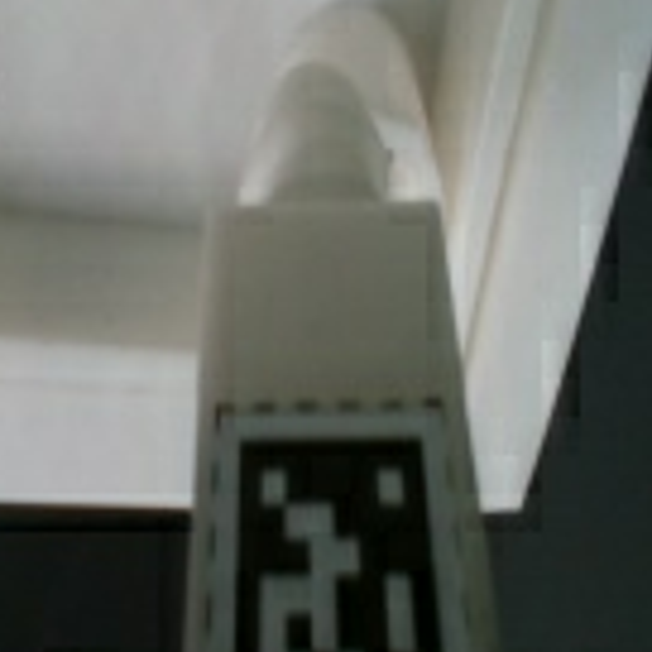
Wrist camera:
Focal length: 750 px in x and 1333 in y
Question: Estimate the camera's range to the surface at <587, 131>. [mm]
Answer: 148 millimeters.

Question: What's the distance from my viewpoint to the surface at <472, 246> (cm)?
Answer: 15.5 centimeters.

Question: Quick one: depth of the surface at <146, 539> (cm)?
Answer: 21.3 centimeters.

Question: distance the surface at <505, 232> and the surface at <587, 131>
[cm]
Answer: 1.8 centimeters.

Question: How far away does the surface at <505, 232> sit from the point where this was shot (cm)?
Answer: 15.5 centimeters.

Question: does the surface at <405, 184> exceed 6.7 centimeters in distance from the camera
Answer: Yes.

